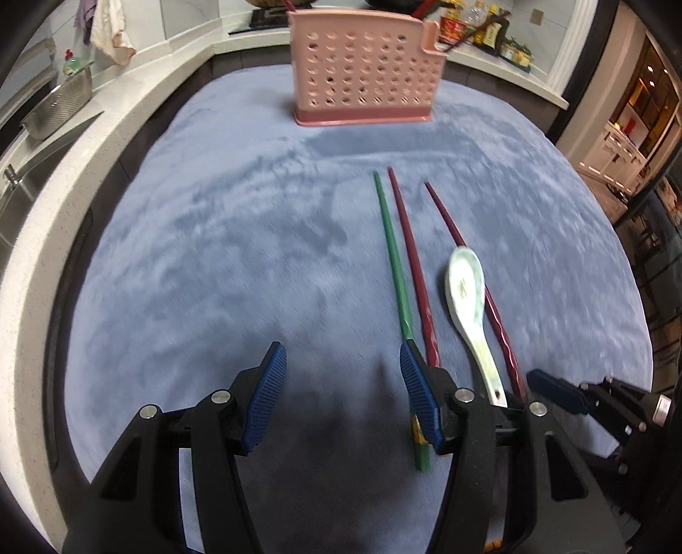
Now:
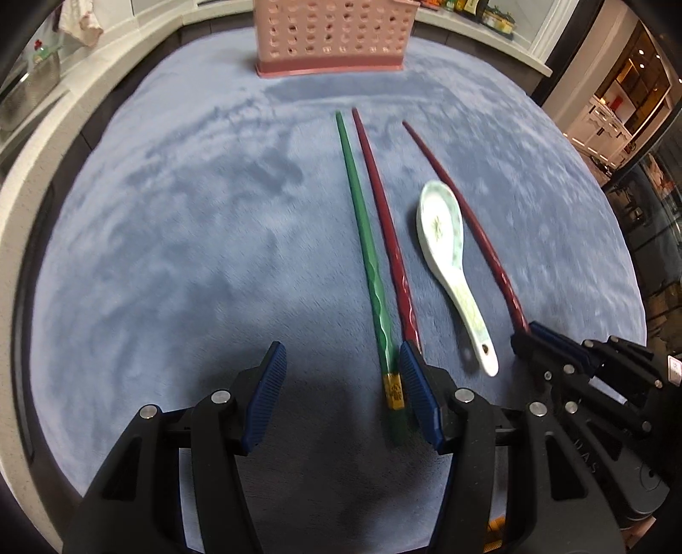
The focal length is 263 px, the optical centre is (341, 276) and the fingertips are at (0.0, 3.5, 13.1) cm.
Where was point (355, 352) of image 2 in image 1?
[390, 396]
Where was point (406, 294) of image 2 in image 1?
[434, 348]
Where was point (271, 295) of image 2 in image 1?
[321, 347]
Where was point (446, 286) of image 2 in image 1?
[467, 340]
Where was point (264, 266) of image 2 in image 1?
[315, 322]
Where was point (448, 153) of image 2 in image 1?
[473, 213]
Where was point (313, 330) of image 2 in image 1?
[356, 378]
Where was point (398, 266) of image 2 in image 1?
[428, 322]
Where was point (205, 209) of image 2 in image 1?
[258, 264]
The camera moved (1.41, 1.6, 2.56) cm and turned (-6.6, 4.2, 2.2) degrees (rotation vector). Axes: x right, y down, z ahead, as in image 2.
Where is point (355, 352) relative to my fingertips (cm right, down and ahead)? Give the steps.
In image 1: (390, 396)
Lens distortion: too large to triangulate
Estimated depth ~ 12.9 cm
Right of the camera = (x - centre x) * depth / focal length = (355 - 341) * 12.9 / 263 = 0.7 cm
Down from the camera = (y - centre y) * depth / focal length = (352 - 276) * 12.9 / 263 = 3.7 cm
Offset = (right, down, depth) - fingertips = (0.7, 3.7, 12.9) - (0.0, 3.5, 13.1) = (0.7, 0.2, -0.2) cm
Between the fingers? yes
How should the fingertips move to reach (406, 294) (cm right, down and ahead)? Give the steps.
In image 1: (434, 348)
Lens distortion: too large to triangulate
Estimated depth ~ 14.1 cm
Right of the camera = (x - centre x) * depth / focal length = (406 - 341) * 14.1 / 263 = 3.5 cm
Down from the camera = (y - centre y) * depth / focal length = (294 - 276) * 14.1 / 263 = 1.0 cm
Offset = (right, down, depth) - fingertips = (3.5, 1.0, 14.1) - (0.0, 3.5, 13.1) = (3.5, -2.5, 1.0) cm
Between the fingers? no
